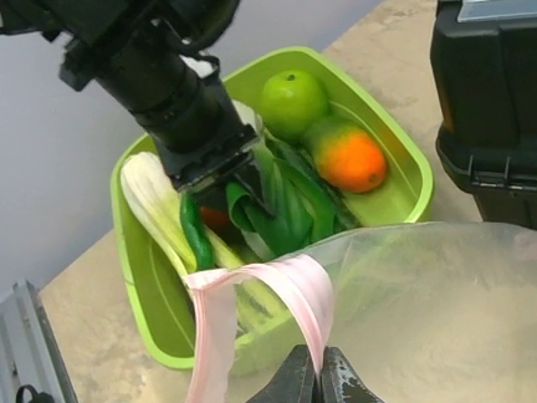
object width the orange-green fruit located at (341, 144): 2.4in.
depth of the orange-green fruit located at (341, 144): 20.8in.
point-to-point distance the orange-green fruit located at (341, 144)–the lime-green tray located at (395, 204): 3.1in.
